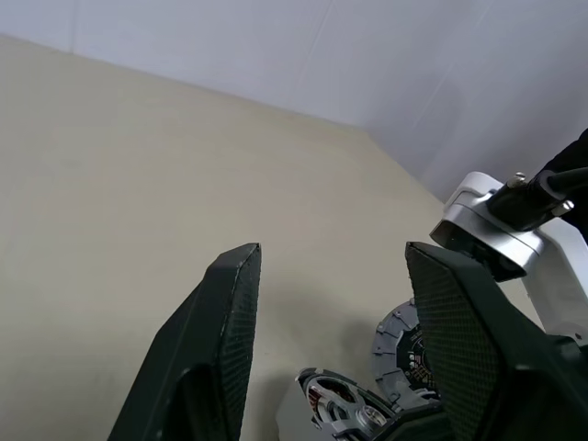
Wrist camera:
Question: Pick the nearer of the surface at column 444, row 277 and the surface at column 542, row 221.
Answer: surface at column 444, row 277

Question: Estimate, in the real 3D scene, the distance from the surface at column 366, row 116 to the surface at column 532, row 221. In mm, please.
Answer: 719

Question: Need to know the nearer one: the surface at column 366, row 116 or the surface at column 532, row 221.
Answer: surface at column 532, row 221

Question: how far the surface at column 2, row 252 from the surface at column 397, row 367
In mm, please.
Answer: 255

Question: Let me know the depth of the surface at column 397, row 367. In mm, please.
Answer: 228

